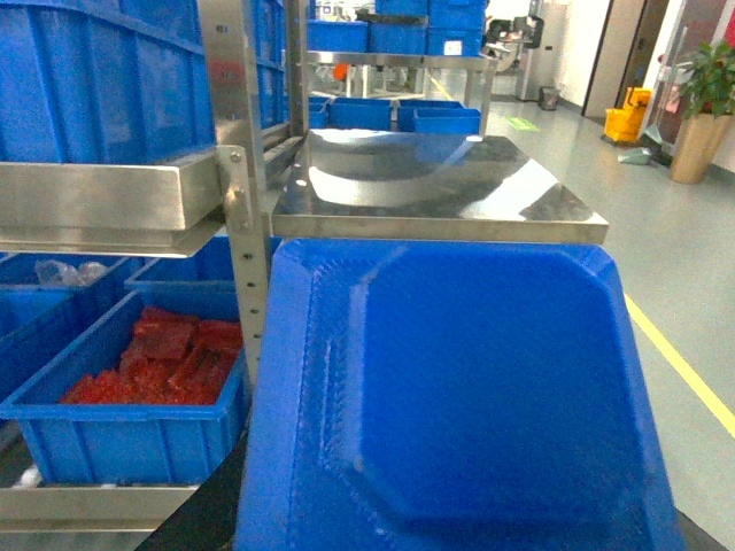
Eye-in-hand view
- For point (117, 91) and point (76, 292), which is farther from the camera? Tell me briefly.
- Probably point (76, 292).
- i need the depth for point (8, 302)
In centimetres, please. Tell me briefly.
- 111.7 centimetres, roughly.
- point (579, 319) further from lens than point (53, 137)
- no
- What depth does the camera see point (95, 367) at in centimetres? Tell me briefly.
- 95.4 centimetres or so.
